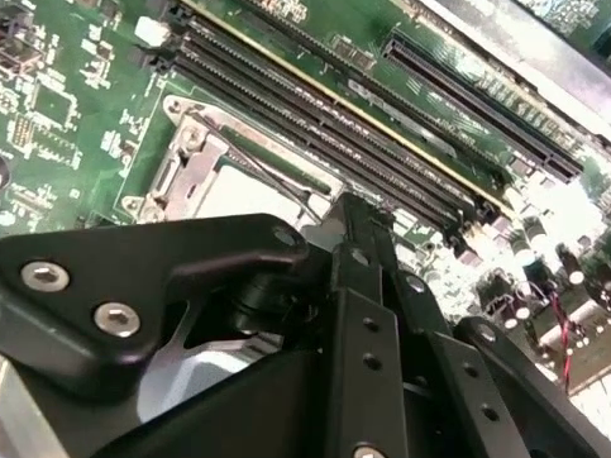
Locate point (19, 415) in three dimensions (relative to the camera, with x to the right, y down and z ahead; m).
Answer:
(-0.040, 0.026, 0.070)

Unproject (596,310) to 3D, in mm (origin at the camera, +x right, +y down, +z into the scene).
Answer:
(129, 36, 215)

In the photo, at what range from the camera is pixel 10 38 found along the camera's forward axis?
196 mm

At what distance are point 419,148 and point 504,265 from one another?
0.296ft

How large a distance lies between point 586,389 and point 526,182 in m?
0.095

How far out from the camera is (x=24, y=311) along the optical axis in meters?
0.067

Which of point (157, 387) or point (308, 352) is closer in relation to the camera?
point (308, 352)

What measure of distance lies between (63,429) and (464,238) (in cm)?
17.4

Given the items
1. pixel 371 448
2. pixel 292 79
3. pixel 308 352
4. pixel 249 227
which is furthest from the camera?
pixel 292 79

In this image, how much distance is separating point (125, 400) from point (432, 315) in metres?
0.069

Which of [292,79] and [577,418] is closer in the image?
[577,418]

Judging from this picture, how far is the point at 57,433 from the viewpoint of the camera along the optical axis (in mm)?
64

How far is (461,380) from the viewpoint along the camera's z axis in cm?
8.6

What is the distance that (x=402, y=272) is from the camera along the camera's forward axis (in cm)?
13.1

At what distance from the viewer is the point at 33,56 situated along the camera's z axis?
202mm

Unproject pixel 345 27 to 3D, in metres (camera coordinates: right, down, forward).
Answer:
(0.015, -0.073, 0.183)

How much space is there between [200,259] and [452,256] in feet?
0.532

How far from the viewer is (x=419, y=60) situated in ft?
0.576

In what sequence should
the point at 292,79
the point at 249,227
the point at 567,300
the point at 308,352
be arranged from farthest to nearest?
the point at 567,300
the point at 292,79
the point at 249,227
the point at 308,352

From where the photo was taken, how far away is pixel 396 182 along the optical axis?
0.212m

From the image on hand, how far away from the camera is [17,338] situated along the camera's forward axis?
0.068 m

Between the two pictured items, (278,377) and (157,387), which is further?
(157,387)
